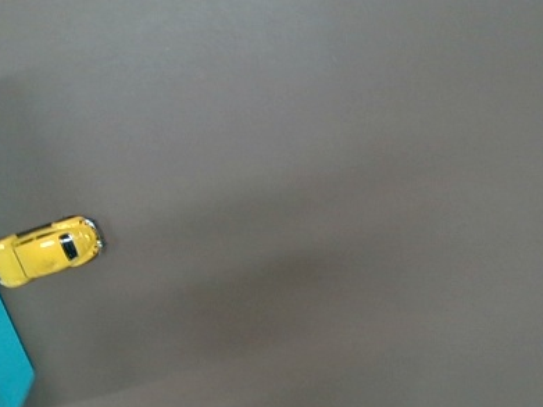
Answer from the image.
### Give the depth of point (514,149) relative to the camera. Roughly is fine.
That's 54 centimeters.

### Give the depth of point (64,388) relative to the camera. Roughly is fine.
That's 55 centimeters.

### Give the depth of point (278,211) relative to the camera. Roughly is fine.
That's 53 centimeters.

